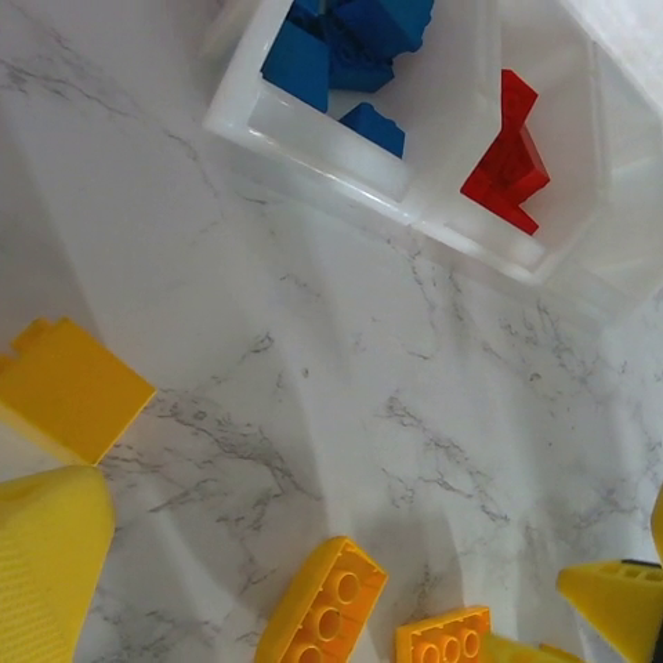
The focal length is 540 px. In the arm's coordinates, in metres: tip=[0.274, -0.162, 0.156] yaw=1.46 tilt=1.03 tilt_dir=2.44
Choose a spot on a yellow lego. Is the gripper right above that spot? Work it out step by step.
Yellow lego: at (64, 392)
Going straight down, the gripper lands at: (114, 486)
Offset right in the image ≈ -0.028 m
Offset up in the image ≈ 0.028 m
Image right, in the arm's axes = (cos(yaw), sin(yaw)) = (cos(1.46), sin(1.46)) = (0.111, 0.994)
Image up, in the arm's axes = (-sin(yaw), cos(yaw)) = (-0.994, 0.111)
Move = offset right × image right + offset up × image up = -0.028 × (0.111, 0.994) + 0.028 × (-0.994, 0.111) = (-0.031, -0.025) m
Goal = tip + move = (0.274, -0.162) + (-0.031, -0.025) = (0.243, -0.187) m
Distance to move = √((-0.031)² + (-0.025)²) = 0.040 m
Lined up (within 0.02 m)? 0.040 ≥ 0.02, so no
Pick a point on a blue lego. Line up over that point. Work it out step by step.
Blue lego: at (380, 130)
Going straight down, the gripper lands at: (114, 486)
Offset right in the image ≈ 0.097 m
Offset up in the image ≈ 0.181 m
Image right, in the arm's axes = (cos(yaw), sin(yaw)) = (cos(1.46), sin(1.46)) = (0.111, 0.994)
Image up, in the arm's axes = (-sin(yaw), cos(yaw)) = (-0.994, 0.111)
Move = offset right × image right + offset up × image up = 0.097 × (0.111, 0.994) + 0.181 × (-0.994, 0.111) = (-0.169, 0.117) m
Goal = tip + move = (0.274, -0.162) + (-0.169, 0.117) = (0.105, -0.045) m
Distance to move = √((-0.169)² + 0.117²) = 0.206 m
Lined up before the move (within 0.02 m)? 0.206 ≥ 0.02, so no
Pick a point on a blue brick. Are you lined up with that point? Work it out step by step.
Blue brick: at (388, 26)
Going straight down, the gripper lands at: (114, 486)
Offset right in the image ≈ 0.088 m
Offset up in the image ≈ 0.231 m
Image right, in the arm's axes = (cos(yaw), sin(yaw)) = (cos(1.46), sin(1.46)) = (0.111, 0.994)
Image up, in the arm's axes = (-sin(yaw), cos(yaw)) = (-0.994, 0.111)
Move = offset right × image right + offset up × image up = 0.088 × (0.111, 0.994) + 0.231 × (-0.994, 0.111) = (-0.220, 0.113) m
Goal = tip + move = (0.274, -0.162) + (-0.220, 0.113) = (0.054, -0.049) m
Distance to move = √((-0.220)² + 0.113²) = 0.247 m
Lined up (within 0.02 m)? 0.247 ≥ 0.02, so no
